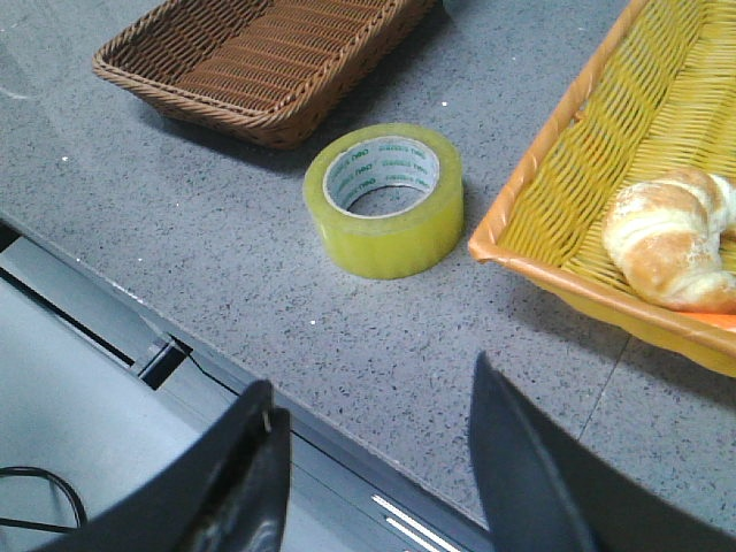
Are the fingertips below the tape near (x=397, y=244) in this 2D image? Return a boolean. True.
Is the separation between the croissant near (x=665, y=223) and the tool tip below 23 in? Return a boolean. True
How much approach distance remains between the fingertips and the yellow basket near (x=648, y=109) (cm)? 34.2 cm along the approach axis.
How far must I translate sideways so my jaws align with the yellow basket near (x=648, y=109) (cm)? About 20.6 cm to the right.
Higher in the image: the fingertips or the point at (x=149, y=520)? In the image, the fingertips appear higher than the point at (x=149, y=520).
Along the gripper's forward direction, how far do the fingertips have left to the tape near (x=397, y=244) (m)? 0.250 m.
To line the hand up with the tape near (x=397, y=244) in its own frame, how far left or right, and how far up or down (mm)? Aligning the claw with the tape near (x=397, y=244) in gripper coordinates takes 17 mm to the right and 47 mm down.
